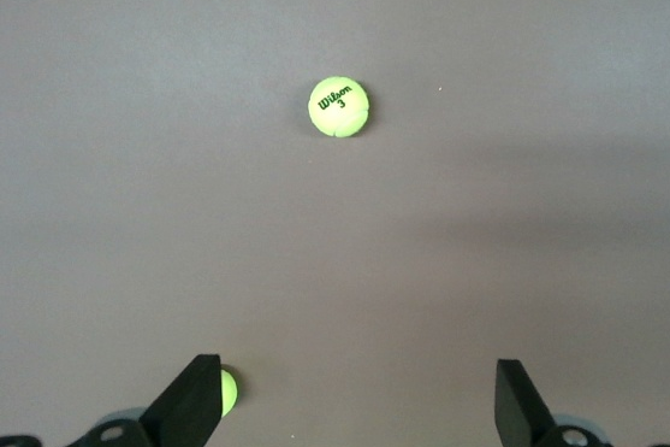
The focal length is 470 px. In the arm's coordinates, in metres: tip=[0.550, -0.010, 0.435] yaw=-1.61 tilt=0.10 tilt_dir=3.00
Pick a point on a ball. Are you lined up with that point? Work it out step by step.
Ball: at (338, 106)
Going straight down, the gripper lands at: (384, 194)
Gap right in the picture ~ -0.047 m
Gap up in the picture ~ 0.108 m
Picture right, in the arm's axes = (cos(yaw), sin(yaw)) = (cos(-1.61), sin(-1.61)) = (-0.039, -0.999)
Picture up, in the arm's axes = (-sin(yaw), cos(yaw)) = (0.999, -0.039)
Move = gap right * picture right + gap up * picture up = -0.047 * (-0.039, -0.999) + 0.108 * (0.999, -0.039) = (0.110, 0.043) m
Goal = tip + move = (0.550, -0.010) + (0.110, 0.043) = (0.660, 0.033) m
Length of the move = sqrt(0.110**2 + 0.043**2) = 0.118 m
Lined up (within 0.02 m)? 0.118 >= 0.02, so no
